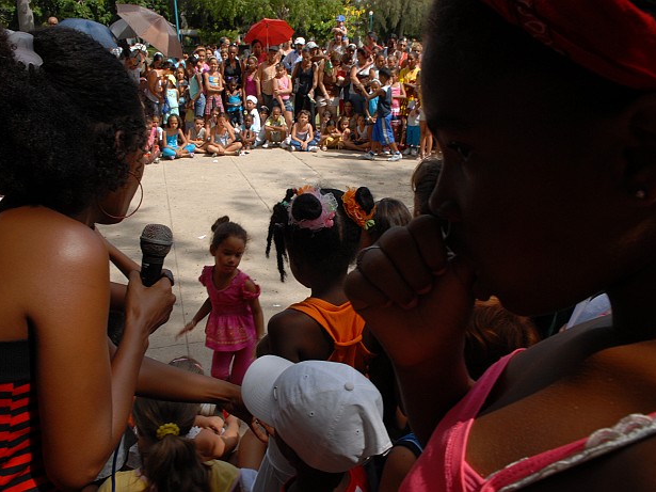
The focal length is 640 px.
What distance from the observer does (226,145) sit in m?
13.1

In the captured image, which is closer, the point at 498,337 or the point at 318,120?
the point at 498,337

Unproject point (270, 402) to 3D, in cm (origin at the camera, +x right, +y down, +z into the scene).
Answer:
(-19, 51, 209)

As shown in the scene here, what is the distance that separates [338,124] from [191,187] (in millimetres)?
4947

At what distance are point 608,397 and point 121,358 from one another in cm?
132

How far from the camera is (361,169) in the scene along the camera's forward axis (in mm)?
11299

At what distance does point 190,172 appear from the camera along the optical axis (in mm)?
11116

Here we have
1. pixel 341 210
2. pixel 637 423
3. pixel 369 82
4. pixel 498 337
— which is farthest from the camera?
pixel 369 82

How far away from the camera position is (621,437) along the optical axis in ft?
2.21

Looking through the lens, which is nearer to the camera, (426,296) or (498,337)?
(426,296)

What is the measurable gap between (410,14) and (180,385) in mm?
39966

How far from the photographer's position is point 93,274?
146 centimetres

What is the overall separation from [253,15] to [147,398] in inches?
1234

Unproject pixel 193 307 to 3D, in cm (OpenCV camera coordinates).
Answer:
(-116, 53, 546)

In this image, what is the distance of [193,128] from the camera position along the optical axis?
13676 millimetres

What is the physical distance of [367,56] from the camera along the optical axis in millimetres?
14244

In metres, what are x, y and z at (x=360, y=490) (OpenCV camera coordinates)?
(0.11, 0.81, 2.11)

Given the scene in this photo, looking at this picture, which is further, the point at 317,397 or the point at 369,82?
the point at 369,82

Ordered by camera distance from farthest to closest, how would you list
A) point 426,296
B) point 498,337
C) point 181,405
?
point 181,405
point 498,337
point 426,296

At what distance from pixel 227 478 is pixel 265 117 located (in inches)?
498

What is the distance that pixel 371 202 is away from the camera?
3.33m

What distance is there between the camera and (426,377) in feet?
3.45

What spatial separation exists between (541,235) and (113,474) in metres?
1.57
